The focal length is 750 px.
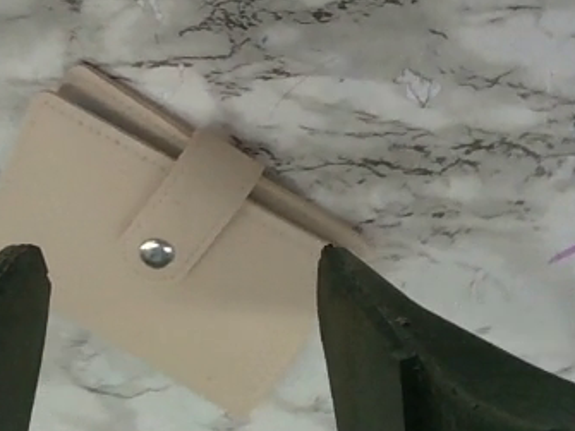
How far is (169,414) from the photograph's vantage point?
27.2 cm

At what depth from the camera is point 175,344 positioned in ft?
0.787

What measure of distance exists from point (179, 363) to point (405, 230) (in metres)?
0.084

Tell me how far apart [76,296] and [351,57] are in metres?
0.115

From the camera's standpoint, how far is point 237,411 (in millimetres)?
243

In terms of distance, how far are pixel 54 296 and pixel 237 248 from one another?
66 millimetres

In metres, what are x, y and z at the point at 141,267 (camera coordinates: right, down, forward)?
(-0.043, 0.015, 0.216)

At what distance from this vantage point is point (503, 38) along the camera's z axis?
0.632ft

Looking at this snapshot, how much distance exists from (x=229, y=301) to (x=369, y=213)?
0.163ft

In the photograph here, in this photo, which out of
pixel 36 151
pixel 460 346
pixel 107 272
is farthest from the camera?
pixel 107 272

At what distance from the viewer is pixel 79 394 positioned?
0.900ft

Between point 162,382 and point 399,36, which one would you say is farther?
point 162,382

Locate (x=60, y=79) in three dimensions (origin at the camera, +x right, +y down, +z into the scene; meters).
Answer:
(-0.067, -0.040, 0.212)

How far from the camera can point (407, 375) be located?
86 mm

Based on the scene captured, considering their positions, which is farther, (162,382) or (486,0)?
(162,382)

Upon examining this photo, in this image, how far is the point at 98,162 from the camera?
0.689ft

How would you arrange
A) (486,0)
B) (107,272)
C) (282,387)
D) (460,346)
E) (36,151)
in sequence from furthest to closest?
(282,387)
(107,272)
(36,151)
(486,0)
(460,346)

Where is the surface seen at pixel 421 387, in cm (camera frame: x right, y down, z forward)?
(1.4, 1.8, 8.2)

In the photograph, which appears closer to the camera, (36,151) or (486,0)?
(486,0)

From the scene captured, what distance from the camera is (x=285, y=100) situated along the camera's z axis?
0.208m

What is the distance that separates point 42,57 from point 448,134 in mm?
117

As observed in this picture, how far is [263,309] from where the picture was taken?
0.228m
